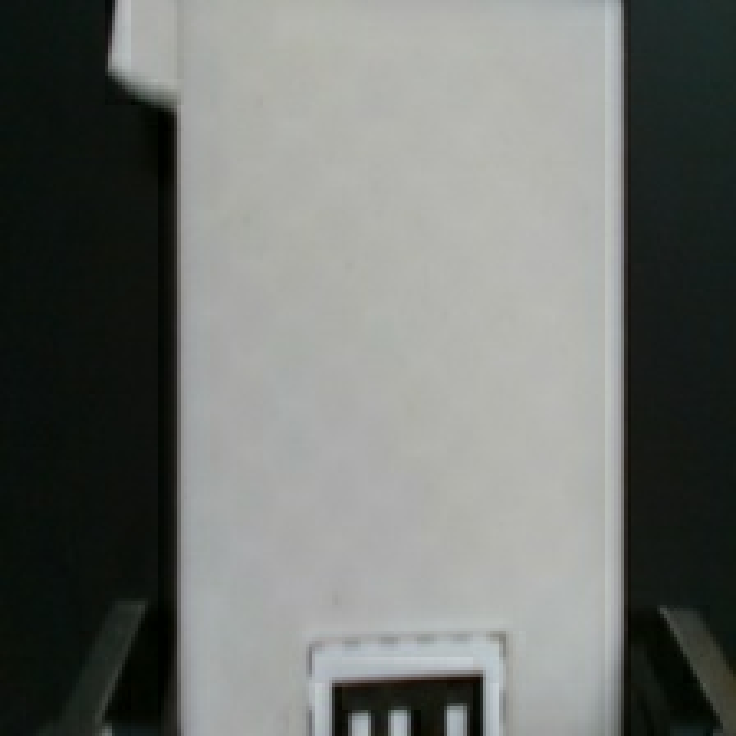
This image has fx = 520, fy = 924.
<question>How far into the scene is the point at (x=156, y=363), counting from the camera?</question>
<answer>23.4 cm</answer>
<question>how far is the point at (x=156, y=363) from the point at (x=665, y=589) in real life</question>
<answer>24.1 cm</answer>
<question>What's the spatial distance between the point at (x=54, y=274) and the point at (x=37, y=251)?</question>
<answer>0.9 cm</answer>
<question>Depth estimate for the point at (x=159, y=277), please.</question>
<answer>23.3 cm</answer>
